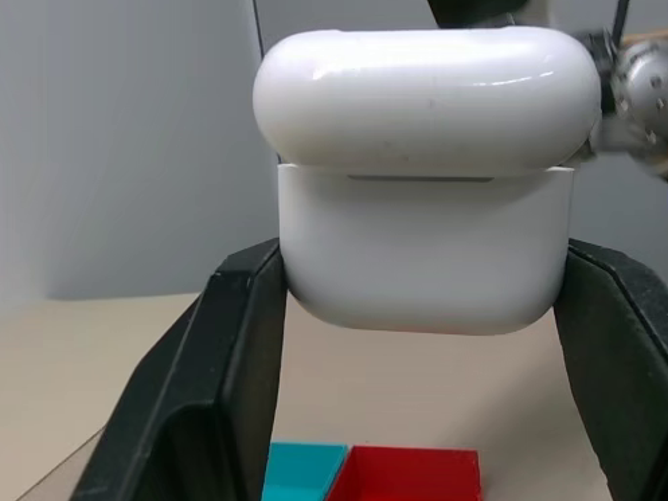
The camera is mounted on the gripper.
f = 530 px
pixel (35, 462) → the case at (425, 241) length: 443 mm.
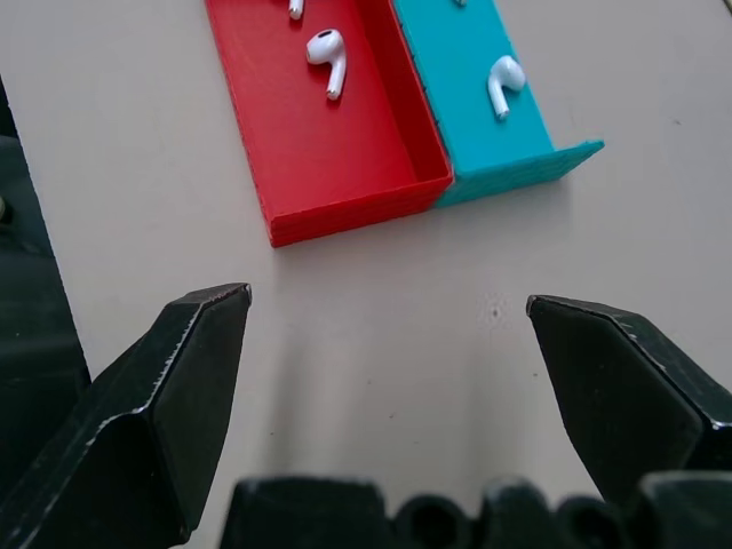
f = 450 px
pixel (184, 116) → the red tray at (343, 173) length: 73 mm.
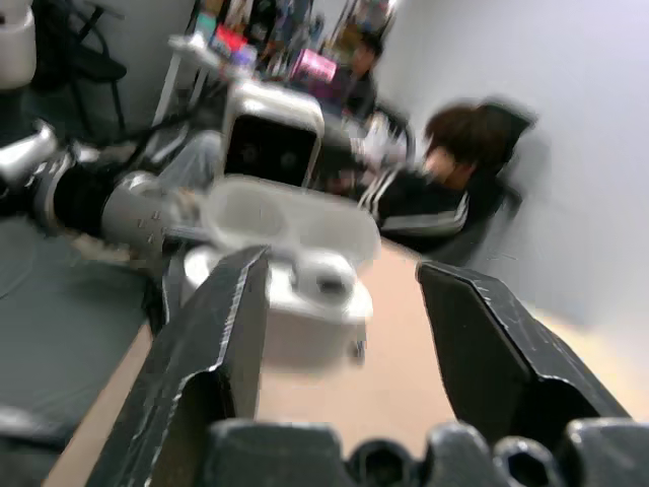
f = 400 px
pixel (326, 165) → pixel (446, 328) length: 129 mm.
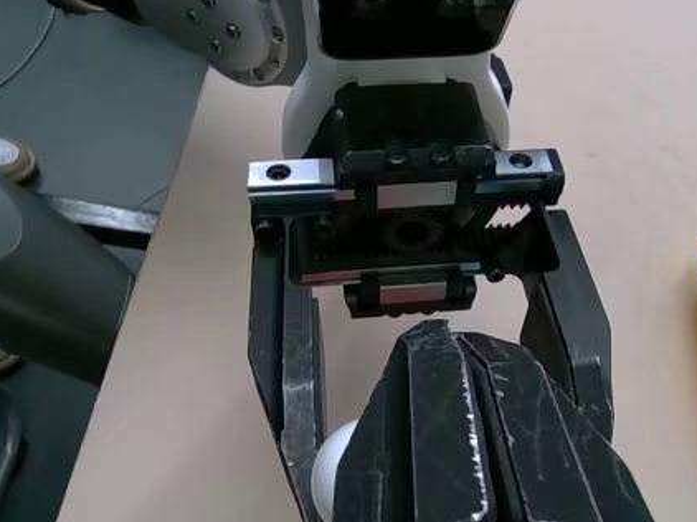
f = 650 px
pixel (669, 179) → pixel (165, 306) length: 286 mm.
